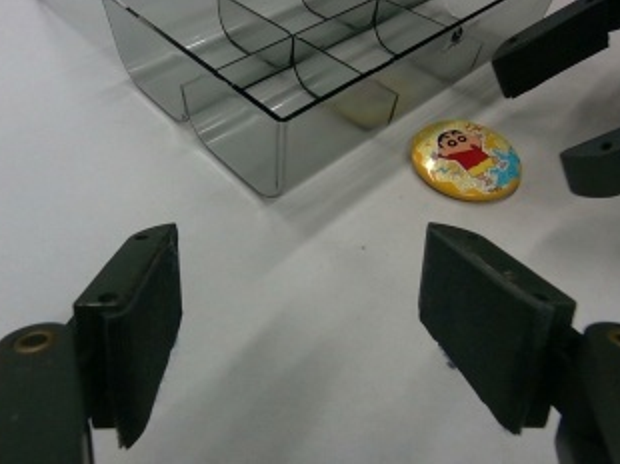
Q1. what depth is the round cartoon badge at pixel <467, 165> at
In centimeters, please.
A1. ~17.3 centimeters

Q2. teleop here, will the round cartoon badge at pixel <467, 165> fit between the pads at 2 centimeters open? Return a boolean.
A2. false

